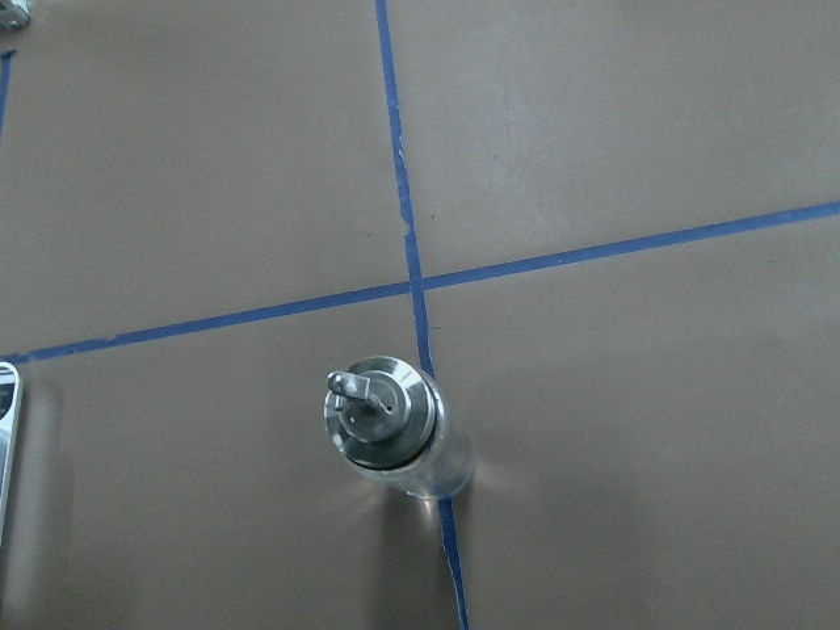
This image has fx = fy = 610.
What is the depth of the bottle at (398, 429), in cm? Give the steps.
True span ≈ 5.5 cm
Edges: (346, 460), (445, 403)
Span in pixels = √((445 − 346)² + (460 − 403)²) = 114 px
Distance = focal length × true span ÷ span in pixels = 610 × 5.5 ÷ 114 = 29.4 cm
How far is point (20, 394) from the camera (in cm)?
49.4
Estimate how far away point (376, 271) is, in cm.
49.1
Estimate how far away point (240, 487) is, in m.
0.449
